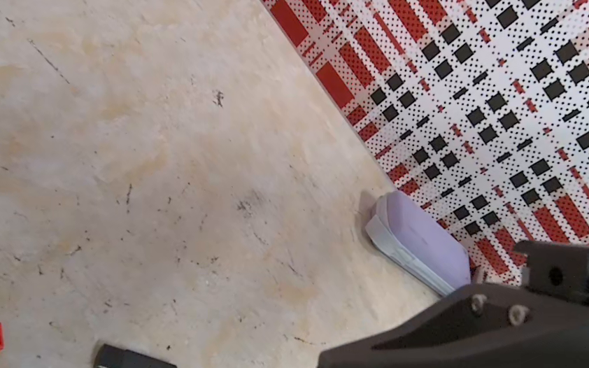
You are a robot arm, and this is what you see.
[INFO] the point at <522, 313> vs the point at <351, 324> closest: the point at <522, 313>
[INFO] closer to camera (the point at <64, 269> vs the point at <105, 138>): the point at <64, 269>
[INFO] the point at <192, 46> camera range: 54 cm
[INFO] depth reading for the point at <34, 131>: 37 cm
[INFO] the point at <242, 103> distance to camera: 54 cm
